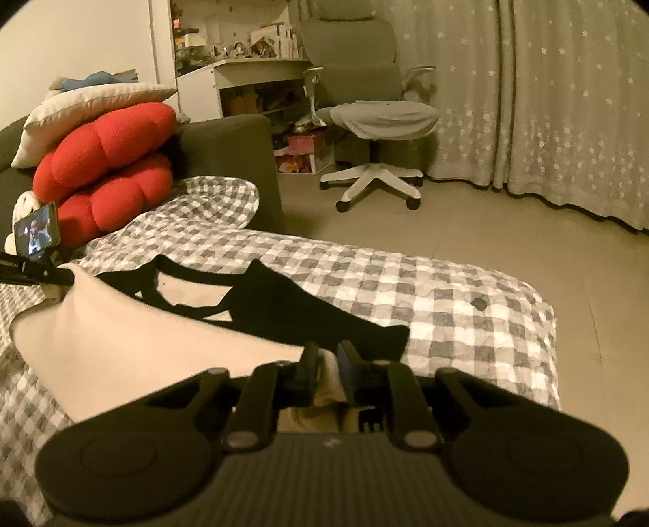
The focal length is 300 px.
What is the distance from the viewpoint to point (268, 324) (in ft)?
0.78

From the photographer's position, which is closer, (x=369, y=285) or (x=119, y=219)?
(x=369, y=285)

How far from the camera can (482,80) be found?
3.914ft

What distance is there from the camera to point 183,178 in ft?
2.15

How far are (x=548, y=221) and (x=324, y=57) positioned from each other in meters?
1.41

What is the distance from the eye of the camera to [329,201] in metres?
1.48

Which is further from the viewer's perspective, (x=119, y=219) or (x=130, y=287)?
(x=119, y=219)

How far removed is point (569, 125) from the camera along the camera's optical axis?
104.7 centimetres

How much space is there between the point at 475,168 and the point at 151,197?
1596 mm

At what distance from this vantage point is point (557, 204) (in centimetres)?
131.5

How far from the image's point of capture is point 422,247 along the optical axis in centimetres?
111.2

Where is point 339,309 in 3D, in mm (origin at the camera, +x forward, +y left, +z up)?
(246, -6, -24)

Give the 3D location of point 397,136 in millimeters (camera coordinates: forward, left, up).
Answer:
(1141, -274, 595)

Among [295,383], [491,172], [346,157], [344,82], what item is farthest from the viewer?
[346,157]

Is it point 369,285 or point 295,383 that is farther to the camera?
point 369,285

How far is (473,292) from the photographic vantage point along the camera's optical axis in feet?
0.86

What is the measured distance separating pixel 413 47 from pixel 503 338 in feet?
5.60

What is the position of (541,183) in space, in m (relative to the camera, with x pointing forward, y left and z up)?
(1.331, -1.171, 0.535)

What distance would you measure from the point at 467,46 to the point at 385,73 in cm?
49.6

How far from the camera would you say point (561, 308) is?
2.555ft

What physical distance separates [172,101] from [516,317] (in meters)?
1.49

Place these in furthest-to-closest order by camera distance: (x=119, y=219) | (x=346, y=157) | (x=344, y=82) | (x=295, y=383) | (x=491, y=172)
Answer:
(x=346, y=157) → (x=491, y=172) → (x=344, y=82) → (x=119, y=219) → (x=295, y=383)

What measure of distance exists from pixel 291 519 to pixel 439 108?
1782mm
